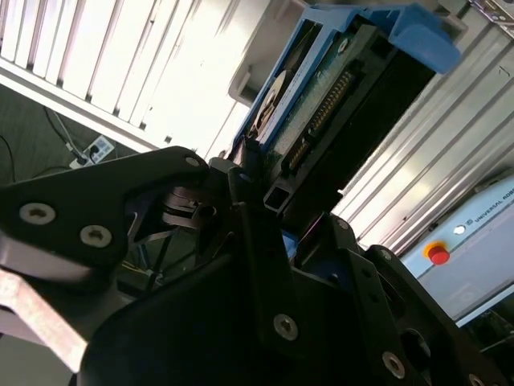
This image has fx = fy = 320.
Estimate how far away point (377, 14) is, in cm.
11.1
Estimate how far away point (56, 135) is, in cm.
136.8
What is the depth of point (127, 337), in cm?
5.6
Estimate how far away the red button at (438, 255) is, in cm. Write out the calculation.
Real span ≈ 3.1 cm
Endpoints: (431, 248), (445, 262)
Span in the image = √((445 - 431)² + (262 - 248)²) = 20 px
Depth = focal length × real span / span in the image = 320 × 3.1 / 20 = 49.6 cm
